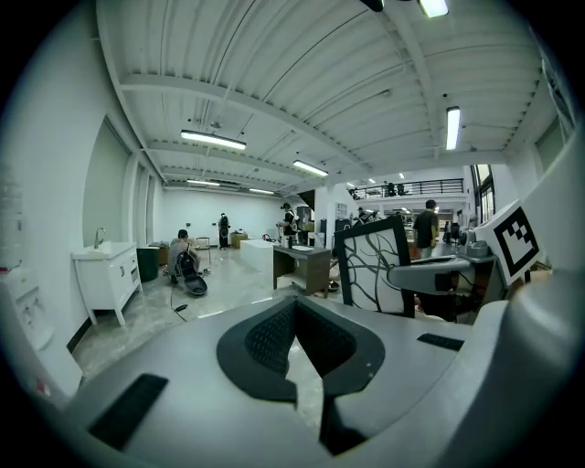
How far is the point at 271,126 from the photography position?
2.23 meters

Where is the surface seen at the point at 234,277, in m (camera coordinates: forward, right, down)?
(2.677, -1.229, 0.973)

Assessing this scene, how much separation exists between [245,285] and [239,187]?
4.17 m

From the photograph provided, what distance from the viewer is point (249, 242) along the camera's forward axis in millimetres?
3869

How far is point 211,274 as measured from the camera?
268.5 centimetres

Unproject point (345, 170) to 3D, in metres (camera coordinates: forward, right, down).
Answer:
(4.153, 1.714, -1.975)

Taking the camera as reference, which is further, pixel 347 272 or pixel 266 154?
pixel 266 154

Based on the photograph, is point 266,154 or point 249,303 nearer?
point 249,303

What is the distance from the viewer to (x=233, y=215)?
547.2cm

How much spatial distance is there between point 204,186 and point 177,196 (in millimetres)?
1135

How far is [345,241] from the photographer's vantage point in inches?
8.51

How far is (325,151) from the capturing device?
10.158 feet

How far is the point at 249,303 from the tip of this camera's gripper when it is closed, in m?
2.04

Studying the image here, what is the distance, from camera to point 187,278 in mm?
1948

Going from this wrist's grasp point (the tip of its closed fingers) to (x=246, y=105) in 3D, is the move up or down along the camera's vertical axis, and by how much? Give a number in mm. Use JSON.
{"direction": "up", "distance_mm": 1757}

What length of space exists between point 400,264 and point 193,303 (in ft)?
7.54

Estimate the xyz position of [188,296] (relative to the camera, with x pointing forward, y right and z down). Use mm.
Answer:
(1683, -1582, 997)

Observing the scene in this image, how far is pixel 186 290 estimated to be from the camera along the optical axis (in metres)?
1.85

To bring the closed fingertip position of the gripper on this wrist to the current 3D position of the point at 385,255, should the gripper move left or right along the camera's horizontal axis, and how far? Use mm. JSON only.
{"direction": "right", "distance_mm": 119}

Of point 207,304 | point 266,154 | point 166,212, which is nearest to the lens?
point 207,304

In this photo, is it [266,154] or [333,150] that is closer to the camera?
[333,150]

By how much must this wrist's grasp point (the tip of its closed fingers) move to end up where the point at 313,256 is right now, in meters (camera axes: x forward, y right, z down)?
(1.628, 0.254, 0.274)

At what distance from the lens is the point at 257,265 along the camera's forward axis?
129.40 inches

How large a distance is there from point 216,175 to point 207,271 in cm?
336.8

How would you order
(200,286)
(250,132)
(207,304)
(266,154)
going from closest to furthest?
(207,304)
(200,286)
(250,132)
(266,154)

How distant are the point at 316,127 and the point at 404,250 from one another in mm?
2888

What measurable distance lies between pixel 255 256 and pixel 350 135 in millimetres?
3472
